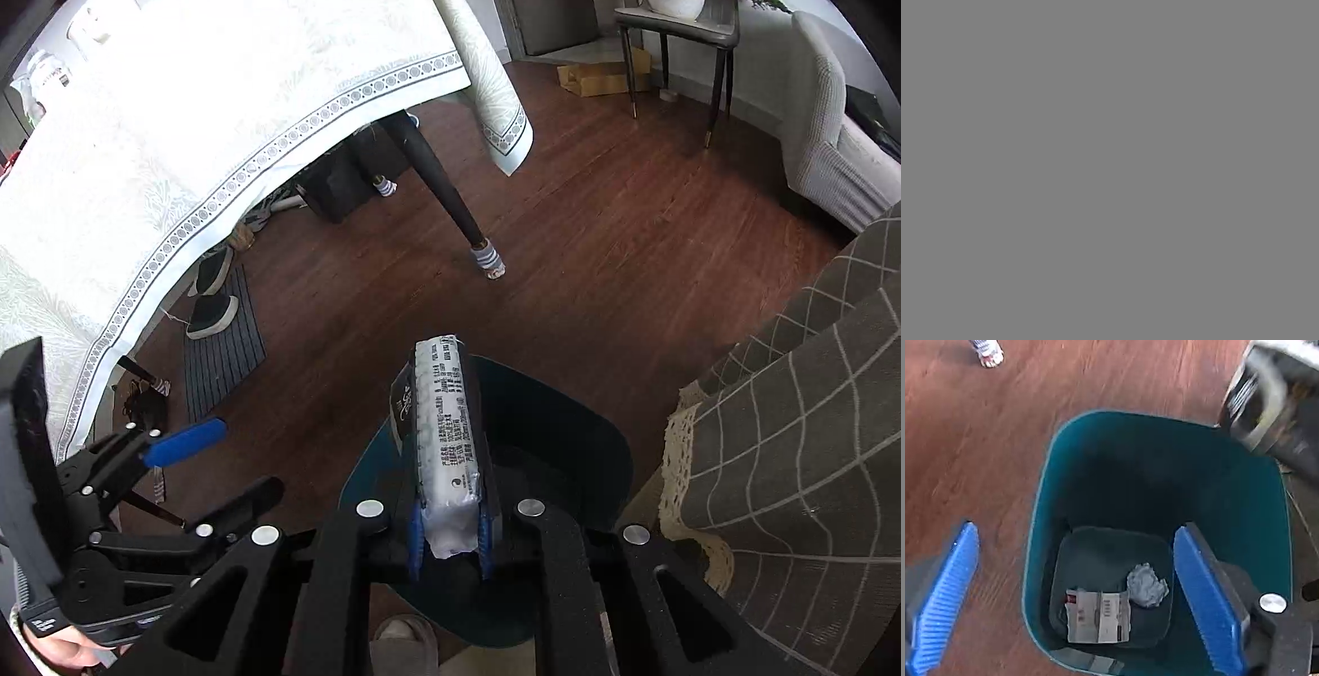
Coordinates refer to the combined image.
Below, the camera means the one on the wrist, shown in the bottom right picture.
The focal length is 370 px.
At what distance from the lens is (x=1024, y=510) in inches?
22.60

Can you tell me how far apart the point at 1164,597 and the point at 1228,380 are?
0.470 metres

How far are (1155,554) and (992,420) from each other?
35.8 centimetres

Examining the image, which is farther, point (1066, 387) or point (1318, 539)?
point (1066, 387)

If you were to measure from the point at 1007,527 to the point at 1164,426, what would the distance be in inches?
12.78

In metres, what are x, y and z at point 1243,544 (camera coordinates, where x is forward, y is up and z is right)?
(0.384, -0.044, 0.141)

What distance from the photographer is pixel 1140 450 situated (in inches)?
14.84

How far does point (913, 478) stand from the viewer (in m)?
0.556

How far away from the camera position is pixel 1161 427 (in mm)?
338

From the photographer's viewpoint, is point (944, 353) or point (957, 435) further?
point (944, 353)

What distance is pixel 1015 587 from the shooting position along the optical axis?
0.532m

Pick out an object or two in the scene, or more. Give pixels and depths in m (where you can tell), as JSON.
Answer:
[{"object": "teal bin", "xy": [1051, 490]}, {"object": "flat carton", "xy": [1097, 617], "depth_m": 0.505}]

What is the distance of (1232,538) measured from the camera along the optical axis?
410 millimetres

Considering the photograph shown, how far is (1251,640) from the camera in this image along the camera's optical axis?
80mm

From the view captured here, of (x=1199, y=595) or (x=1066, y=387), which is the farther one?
(x=1066, y=387)

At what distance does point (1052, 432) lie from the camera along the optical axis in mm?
627

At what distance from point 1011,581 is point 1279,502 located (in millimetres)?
385

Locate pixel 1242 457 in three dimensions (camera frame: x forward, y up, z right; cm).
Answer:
(35.2, 4.6, 13.0)
